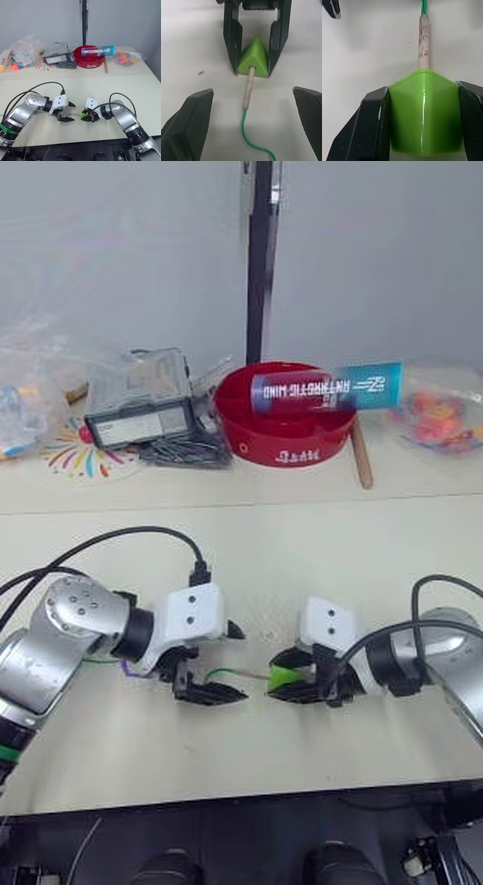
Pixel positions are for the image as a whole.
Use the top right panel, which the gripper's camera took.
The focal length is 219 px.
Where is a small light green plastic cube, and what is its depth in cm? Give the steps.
Pixel: (424, 111)
Edges: (424, 68), (427, 156)
Apparent span = √((427 − 424)² + (156 − 68)²) = 88 px
True span ≈ 3.3 cm
Distance from the camera = focal length × true span ÷ apparent span = 219 × 3.3 ÷ 88 = 8.2 cm
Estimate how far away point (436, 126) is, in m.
0.081
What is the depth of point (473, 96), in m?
0.076
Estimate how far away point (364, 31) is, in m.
0.117
